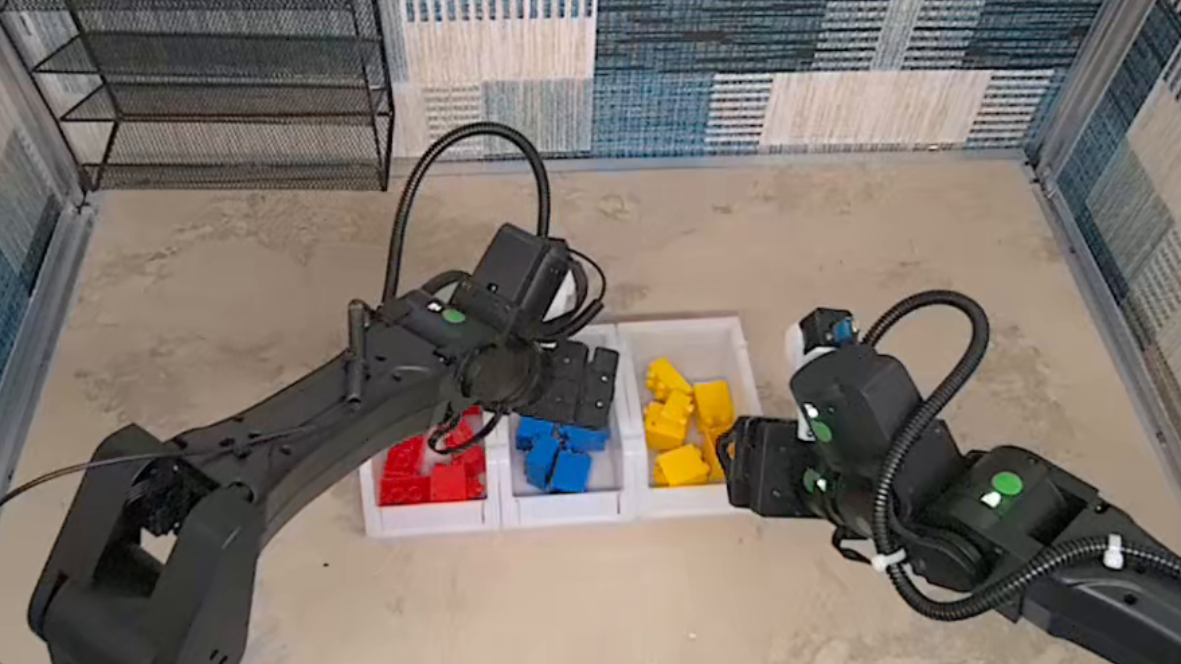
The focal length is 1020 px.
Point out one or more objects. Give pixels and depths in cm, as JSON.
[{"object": "yellow brick", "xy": [679, 468], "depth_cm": 93.0}, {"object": "black wire shelf rack", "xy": [182, 38], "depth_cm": 111.8}]
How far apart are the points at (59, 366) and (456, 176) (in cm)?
49.2
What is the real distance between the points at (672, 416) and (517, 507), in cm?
17.2
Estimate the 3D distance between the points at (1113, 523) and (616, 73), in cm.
76.8
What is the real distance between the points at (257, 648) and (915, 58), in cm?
92.6
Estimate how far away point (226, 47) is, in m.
1.124
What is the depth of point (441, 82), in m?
1.171
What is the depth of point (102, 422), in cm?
102.6
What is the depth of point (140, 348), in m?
1.073
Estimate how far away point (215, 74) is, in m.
1.162
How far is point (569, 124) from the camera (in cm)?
122.3
